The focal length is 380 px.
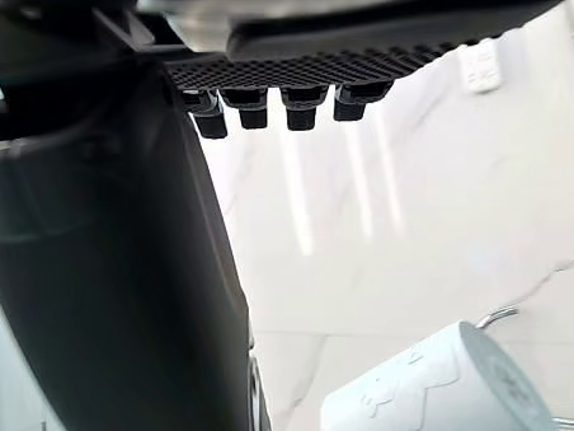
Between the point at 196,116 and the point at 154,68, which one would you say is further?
the point at 196,116

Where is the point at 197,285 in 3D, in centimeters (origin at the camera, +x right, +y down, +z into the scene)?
(-1.4, 1.1, 6.1)

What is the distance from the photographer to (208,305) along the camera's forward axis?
63mm

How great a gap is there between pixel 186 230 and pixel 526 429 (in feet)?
0.514

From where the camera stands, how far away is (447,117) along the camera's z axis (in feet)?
2.970

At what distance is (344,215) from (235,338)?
999mm

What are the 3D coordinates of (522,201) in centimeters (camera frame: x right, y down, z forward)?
(49.1, -3.0, 82.4)

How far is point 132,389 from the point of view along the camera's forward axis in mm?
63

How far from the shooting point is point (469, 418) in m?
0.156

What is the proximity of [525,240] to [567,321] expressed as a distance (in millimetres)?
169

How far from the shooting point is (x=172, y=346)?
6.1cm

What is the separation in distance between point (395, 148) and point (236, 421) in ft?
3.172

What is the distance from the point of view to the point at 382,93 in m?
0.107

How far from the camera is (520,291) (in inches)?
32.70

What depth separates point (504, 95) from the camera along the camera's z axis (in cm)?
83.9

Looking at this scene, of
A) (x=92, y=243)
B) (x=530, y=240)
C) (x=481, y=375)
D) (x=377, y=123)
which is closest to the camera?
(x=92, y=243)

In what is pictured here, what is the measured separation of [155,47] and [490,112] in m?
0.944

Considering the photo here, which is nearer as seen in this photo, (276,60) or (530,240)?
(276,60)

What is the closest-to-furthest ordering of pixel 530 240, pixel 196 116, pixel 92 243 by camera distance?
pixel 92 243, pixel 196 116, pixel 530 240

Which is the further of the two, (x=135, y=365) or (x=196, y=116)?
(x=196, y=116)

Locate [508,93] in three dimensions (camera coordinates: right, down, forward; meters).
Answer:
(0.475, -0.263, 0.836)

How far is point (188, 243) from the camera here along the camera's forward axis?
0.060 meters
